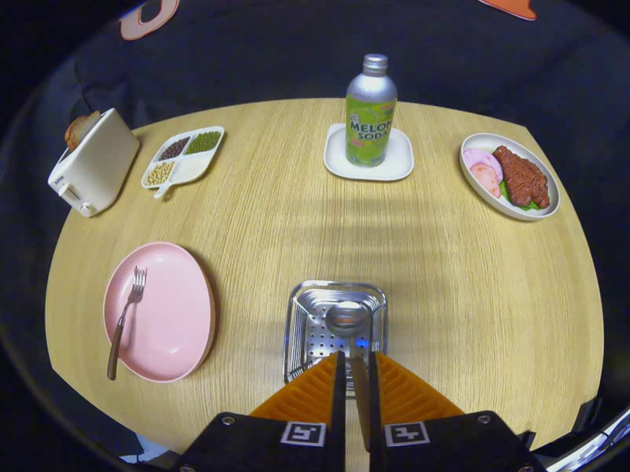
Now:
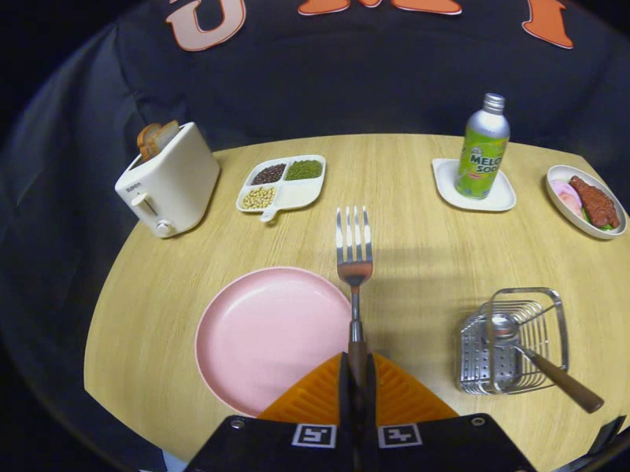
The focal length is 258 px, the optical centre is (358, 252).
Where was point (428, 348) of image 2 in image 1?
[279, 325]
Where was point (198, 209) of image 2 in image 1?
[113, 188]
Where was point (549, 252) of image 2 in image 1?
[440, 228]
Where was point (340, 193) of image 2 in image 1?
[230, 164]
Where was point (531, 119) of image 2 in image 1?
[472, 87]
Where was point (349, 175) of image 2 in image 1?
[244, 144]
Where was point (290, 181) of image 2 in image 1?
[189, 155]
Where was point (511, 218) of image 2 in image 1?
[402, 189]
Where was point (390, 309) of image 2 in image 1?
[249, 283]
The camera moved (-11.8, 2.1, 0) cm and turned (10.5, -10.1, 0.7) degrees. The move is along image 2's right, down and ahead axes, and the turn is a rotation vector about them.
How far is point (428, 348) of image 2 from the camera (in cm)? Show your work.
Same point in image 1: (279, 325)
Lens distortion: too large to triangulate
Estimated depth ≈ 26.0 cm
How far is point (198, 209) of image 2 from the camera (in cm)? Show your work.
Same point in image 1: (113, 188)
Lens distortion: too large to triangulate
Estimated depth ≈ 40.7 cm
